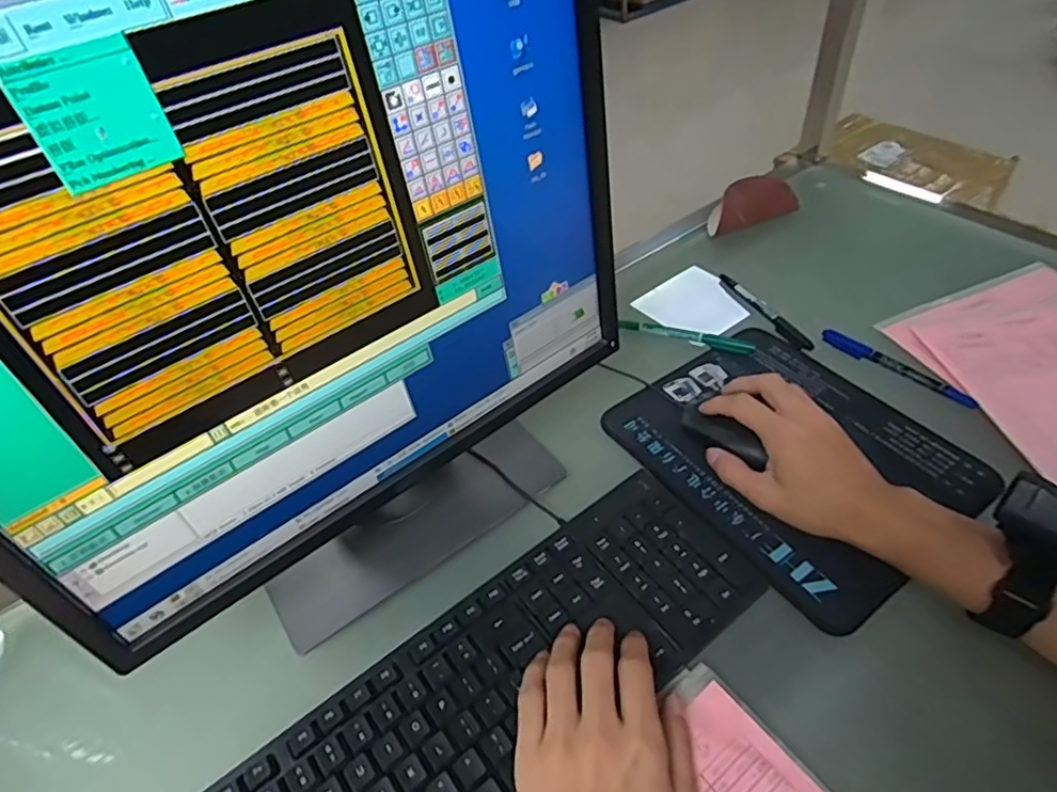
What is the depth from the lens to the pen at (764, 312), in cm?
64.5
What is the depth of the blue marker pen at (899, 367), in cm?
57.3
